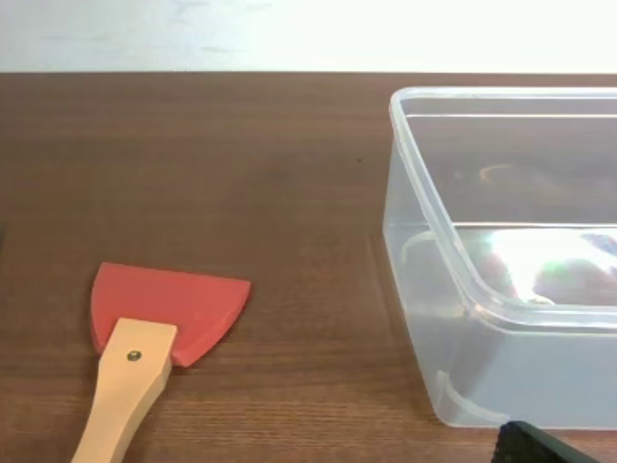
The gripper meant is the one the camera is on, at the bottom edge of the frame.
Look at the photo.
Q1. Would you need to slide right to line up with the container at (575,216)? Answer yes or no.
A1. yes

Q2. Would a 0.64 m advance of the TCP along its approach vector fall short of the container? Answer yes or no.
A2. no

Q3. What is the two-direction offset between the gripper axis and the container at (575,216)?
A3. 0.224 m to the right, 0.054 m down

